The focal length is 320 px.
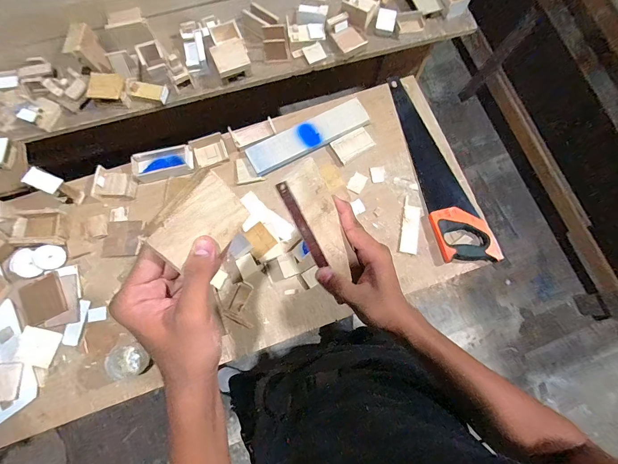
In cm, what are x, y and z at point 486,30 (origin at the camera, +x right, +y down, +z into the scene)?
(80.4, -91.1, 145.4)

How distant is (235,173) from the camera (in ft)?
2.609

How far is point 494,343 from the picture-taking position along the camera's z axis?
1.408 m

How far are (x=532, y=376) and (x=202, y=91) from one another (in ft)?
5.421

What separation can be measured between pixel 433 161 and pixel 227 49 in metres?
0.580

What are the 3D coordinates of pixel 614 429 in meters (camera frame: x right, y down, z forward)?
(1.229, 0.796, 1.292)

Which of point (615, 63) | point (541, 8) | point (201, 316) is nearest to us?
point (201, 316)

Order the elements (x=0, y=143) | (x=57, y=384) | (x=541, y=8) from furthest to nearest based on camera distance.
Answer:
(x=541, y=8)
(x=0, y=143)
(x=57, y=384)

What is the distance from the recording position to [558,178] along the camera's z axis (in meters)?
1.341

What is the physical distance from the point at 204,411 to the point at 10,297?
2.276 ft

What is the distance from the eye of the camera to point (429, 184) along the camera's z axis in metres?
0.847

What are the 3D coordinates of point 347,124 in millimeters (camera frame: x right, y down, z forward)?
(96, -266, 794)

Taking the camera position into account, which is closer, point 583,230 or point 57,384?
point 57,384

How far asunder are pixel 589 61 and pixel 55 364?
69.60 inches

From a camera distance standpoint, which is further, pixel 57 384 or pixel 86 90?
pixel 86 90

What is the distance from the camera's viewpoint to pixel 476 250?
2.379ft

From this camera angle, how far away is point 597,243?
1296 millimetres

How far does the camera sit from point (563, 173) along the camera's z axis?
51.95 inches

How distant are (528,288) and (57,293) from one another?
5.626 feet

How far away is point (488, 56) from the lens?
1.491 metres

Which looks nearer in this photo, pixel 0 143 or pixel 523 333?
pixel 0 143

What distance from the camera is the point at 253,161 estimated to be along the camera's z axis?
0.770m

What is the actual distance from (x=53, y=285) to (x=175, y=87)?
0.531 m
